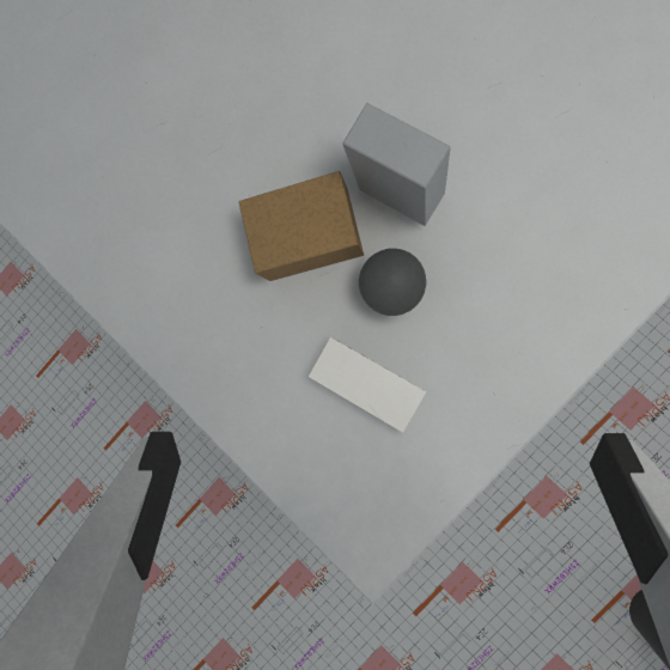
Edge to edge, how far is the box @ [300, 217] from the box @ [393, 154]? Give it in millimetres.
8
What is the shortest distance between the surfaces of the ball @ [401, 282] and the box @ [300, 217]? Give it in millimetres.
8
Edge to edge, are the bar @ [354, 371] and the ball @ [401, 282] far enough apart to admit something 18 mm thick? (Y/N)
Y.
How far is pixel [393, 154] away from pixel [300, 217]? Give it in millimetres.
77
